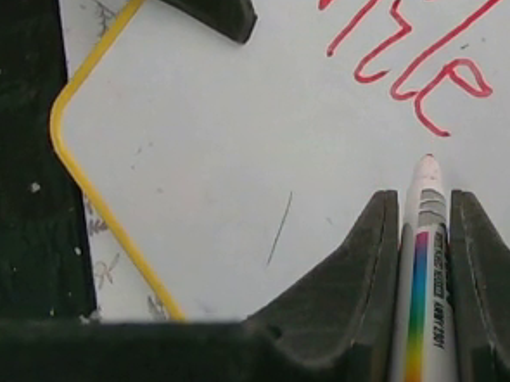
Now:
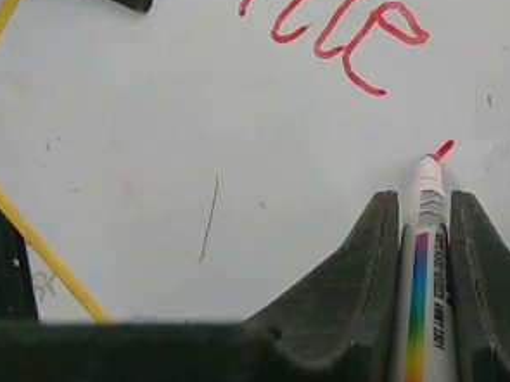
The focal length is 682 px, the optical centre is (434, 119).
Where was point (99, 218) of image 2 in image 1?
[196, 211]
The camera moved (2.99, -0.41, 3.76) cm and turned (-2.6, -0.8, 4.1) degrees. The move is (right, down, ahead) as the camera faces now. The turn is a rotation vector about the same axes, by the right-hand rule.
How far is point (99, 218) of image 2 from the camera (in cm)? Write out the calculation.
In image 1: (196, 211)
Lens distortion: small
Corrected for the turn = (196, 211) rotated by (2.6, 0.8, -4.1) degrees = (214, 196)
Parallax in x = 214 - 99 = 115 px
Pixels from centre = 214 - 434 = -220 px
Depth = (focal length * move right - pixels from centre * move ahead) / parallax = (682 * 2.99 - (-220) * 3.76) / 115 = (2039.18 - (-827.2)) / 115 = 2866.38 / 115 = 24.9 cm
